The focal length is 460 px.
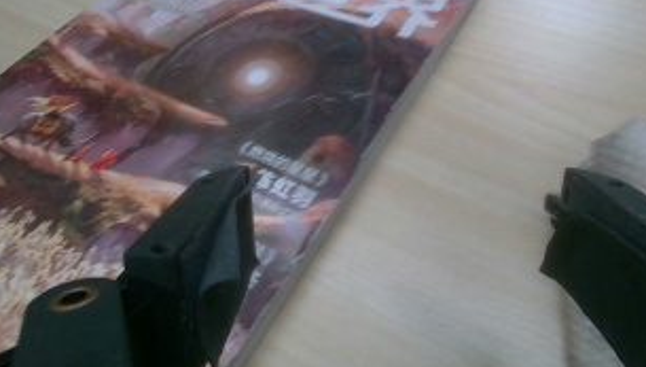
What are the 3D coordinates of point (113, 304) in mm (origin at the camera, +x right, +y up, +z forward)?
(-27, -16, 64)

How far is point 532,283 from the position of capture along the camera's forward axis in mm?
145

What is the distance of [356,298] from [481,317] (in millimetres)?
40

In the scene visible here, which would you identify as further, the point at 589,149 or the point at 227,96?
the point at 227,96

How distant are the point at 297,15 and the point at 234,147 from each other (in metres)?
0.078

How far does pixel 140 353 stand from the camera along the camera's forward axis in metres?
0.069

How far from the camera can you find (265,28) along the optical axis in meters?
0.217

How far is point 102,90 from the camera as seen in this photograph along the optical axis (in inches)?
8.41

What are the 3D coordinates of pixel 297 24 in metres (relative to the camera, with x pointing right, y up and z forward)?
(-0.012, 0.075, 0.215)

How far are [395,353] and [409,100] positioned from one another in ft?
0.324

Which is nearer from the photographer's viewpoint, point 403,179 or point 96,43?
point 403,179

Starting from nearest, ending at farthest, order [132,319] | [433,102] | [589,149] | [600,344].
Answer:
[132,319] → [600,344] → [589,149] → [433,102]

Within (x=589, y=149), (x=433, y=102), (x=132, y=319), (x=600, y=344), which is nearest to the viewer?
(x=132, y=319)

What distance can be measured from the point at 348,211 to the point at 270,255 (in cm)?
3.3

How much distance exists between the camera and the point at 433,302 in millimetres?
148

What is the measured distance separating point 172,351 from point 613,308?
0.231 feet

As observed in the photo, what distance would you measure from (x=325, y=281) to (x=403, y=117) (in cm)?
7.4

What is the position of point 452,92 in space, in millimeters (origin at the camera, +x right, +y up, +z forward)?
(55, 39, 190)

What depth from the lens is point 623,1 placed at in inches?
7.96

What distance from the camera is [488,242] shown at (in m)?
0.155

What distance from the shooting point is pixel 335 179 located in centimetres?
16.8

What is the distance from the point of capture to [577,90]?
7.09 inches

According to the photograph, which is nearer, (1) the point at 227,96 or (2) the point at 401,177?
(2) the point at 401,177
